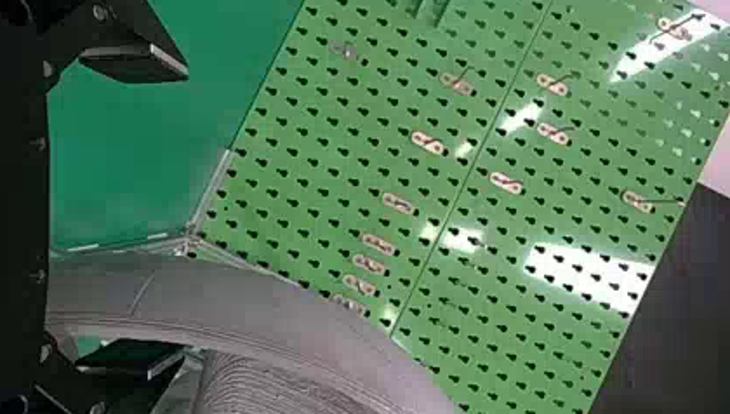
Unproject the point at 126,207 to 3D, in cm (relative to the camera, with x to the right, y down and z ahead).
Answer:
(-34.7, 0.1, 53.9)

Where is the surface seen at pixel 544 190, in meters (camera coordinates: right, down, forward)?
(0.408, -0.037, 0.852)

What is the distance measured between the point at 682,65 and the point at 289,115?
3.004 feet

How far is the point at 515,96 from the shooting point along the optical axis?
2.781ft

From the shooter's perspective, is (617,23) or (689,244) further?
(689,244)

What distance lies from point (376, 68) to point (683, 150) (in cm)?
74.3

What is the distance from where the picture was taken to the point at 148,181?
564mm

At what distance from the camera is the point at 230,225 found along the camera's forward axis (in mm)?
819

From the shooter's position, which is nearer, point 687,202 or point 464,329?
point 464,329

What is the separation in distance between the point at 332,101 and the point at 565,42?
1.807ft

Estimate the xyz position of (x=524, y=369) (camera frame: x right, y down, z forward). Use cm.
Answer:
(36.2, 37.1, 84.9)

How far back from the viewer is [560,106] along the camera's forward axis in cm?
85.4

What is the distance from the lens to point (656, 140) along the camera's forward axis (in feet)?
2.851

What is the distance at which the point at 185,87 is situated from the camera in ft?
1.779

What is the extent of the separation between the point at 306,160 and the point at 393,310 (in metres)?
0.382

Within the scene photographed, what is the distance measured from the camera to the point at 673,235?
94.4 cm

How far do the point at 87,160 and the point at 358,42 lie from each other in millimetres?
596

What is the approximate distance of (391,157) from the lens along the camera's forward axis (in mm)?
832

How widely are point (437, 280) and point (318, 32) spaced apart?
60.8 cm

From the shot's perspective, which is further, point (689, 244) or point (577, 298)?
point (689, 244)

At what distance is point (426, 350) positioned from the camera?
2.742 feet
